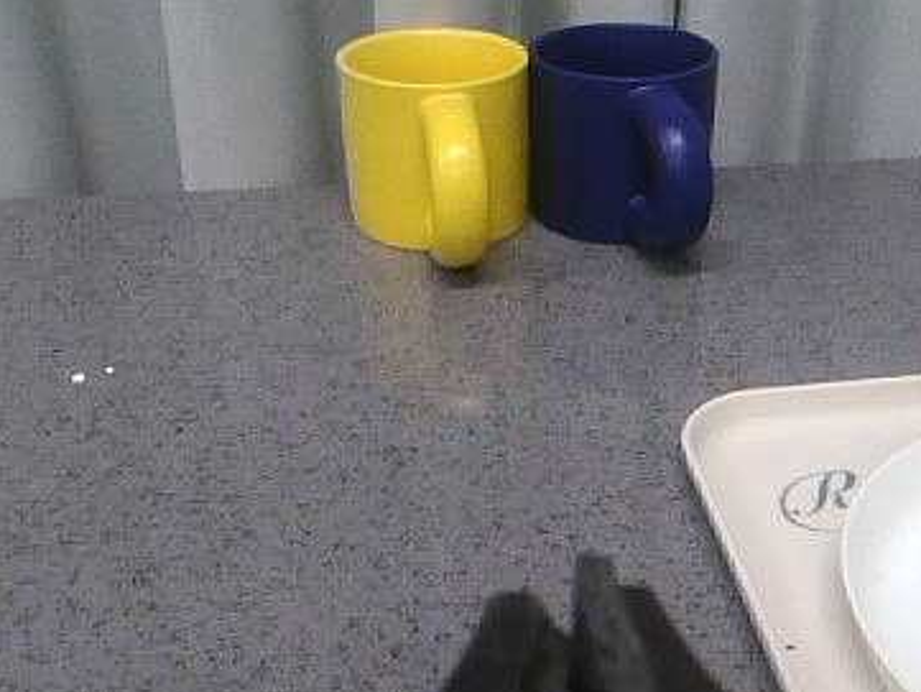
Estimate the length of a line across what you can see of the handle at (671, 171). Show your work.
Physical size ≈ 7.1 cm
Opposite edges: (669, 254), (673, 90)
Apparent size = √((673 - 669)² + (254 - 90)²) = 164 px
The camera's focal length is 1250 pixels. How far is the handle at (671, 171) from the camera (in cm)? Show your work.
Depth = focal length · physical size / apparent size = 1250 · 7.1 / 164 = 54.1 cm
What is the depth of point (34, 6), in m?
0.609
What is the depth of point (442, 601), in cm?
37.8
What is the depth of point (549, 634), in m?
0.111
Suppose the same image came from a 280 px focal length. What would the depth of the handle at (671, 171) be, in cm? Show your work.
Depth = focal length · physical size / apparent size = 280 · 7.1 / 164 = 12.1 cm
